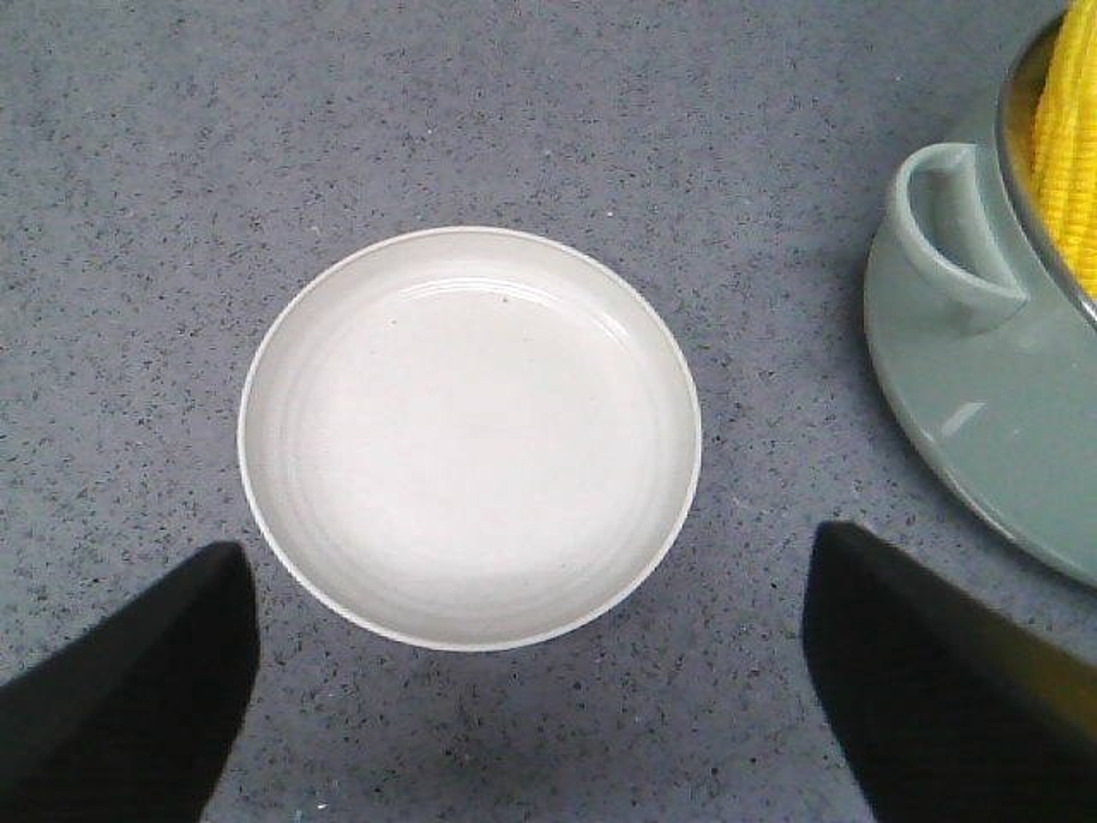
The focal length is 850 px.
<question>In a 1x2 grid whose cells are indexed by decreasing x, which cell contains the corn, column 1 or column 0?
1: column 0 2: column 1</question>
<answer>1</answer>
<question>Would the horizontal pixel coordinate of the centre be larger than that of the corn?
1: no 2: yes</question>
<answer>1</answer>
